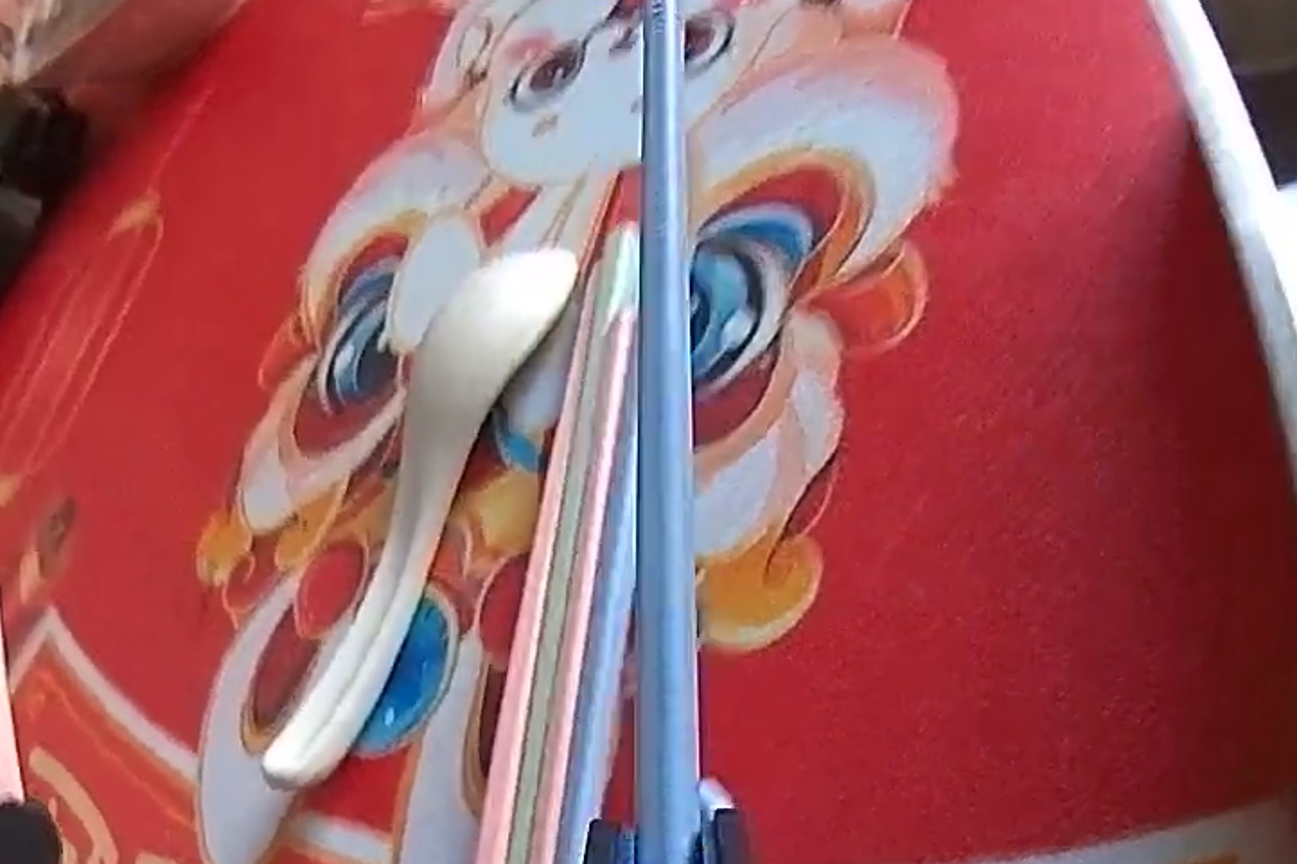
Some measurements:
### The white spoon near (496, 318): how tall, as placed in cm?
It stands 1.5cm high.

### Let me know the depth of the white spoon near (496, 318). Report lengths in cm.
Around 26.0cm.

